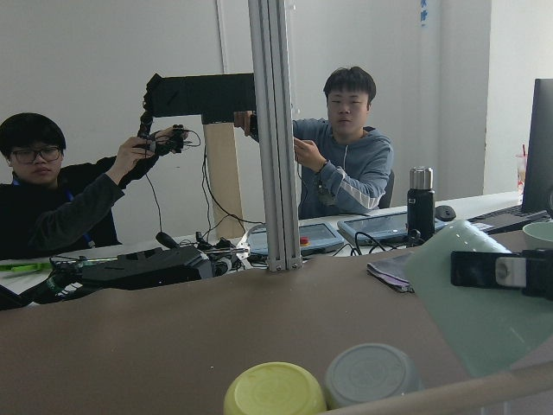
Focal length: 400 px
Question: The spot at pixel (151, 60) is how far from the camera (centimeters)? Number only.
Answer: 249.4

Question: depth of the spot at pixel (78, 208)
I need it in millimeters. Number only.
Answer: 1266

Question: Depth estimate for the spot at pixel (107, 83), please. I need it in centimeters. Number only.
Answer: 246.5

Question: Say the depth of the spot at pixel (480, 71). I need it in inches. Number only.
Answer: 90.3

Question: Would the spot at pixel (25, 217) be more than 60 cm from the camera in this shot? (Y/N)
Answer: Y

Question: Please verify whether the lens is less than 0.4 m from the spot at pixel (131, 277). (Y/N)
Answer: N

